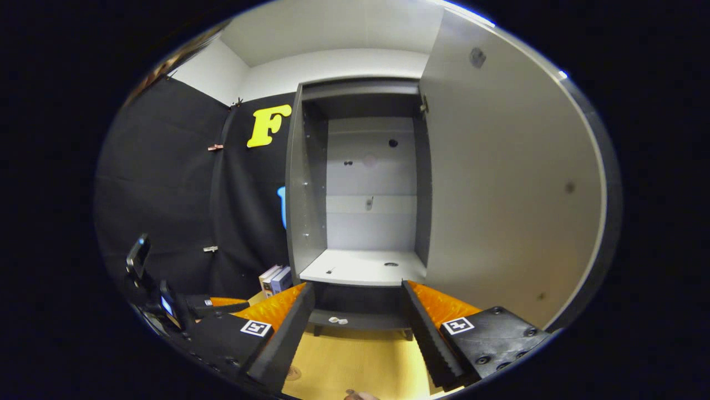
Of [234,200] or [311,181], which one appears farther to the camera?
[234,200]

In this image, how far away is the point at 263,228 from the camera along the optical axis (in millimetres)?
830

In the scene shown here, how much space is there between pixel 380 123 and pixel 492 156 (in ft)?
1.83

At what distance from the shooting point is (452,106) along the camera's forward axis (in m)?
0.25

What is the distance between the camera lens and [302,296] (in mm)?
115

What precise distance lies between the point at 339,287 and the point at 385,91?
2.712 ft

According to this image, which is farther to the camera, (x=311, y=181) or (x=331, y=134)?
(x=331, y=134)

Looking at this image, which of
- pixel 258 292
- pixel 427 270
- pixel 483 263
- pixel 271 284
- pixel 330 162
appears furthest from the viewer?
pixel 258 292

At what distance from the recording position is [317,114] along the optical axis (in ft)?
1.76

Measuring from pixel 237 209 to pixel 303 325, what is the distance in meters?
0.96

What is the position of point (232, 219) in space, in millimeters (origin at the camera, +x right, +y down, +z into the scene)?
(-713, 101, 835)

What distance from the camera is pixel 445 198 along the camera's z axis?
32.5 centimetres

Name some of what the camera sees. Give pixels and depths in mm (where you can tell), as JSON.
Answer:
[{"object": "cabinet", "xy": [366, 210], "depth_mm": 639}, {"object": "door", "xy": [499, 194]}]

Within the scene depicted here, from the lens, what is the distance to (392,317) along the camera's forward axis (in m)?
0.47

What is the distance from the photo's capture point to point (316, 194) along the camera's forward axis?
0.56 meters

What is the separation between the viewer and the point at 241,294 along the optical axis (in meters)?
0.81

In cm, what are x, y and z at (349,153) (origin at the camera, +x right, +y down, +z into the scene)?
(-2.5, -21.9, 65.3)

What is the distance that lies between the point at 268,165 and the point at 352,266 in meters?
0.73
